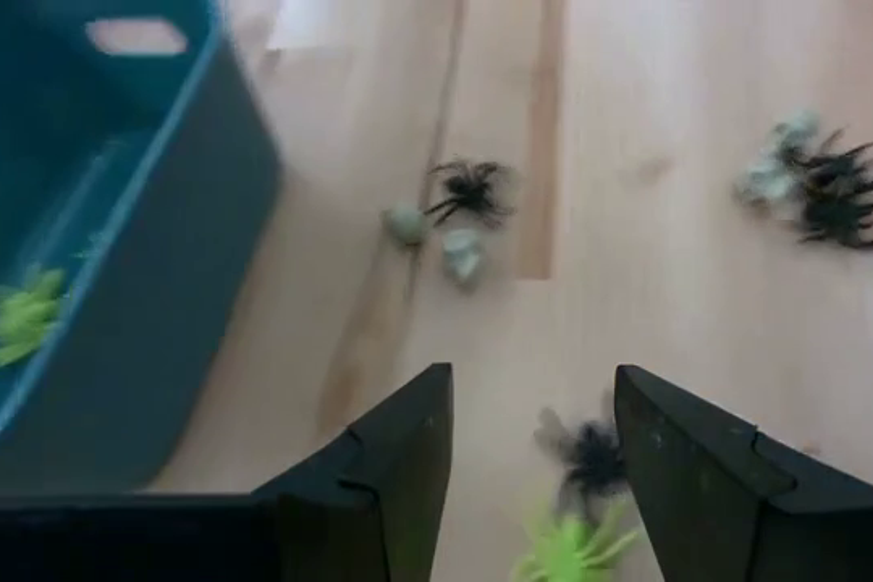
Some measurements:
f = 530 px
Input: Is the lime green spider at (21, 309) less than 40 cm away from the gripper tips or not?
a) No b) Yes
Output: b) Yes
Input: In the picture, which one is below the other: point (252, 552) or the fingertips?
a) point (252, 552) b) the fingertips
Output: a) point (252, 552)
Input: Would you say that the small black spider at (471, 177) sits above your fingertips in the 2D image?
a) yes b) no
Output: a) yes
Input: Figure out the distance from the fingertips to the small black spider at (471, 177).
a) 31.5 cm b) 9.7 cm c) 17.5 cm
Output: b) 9.7 cm
